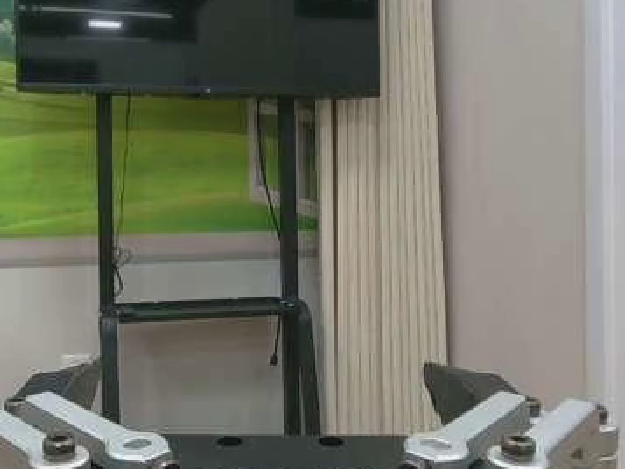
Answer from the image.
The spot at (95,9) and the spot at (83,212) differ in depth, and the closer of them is the spot at (95,9).
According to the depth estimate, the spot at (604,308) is 1.50 m from the camera.
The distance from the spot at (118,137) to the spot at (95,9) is 0.40 m.
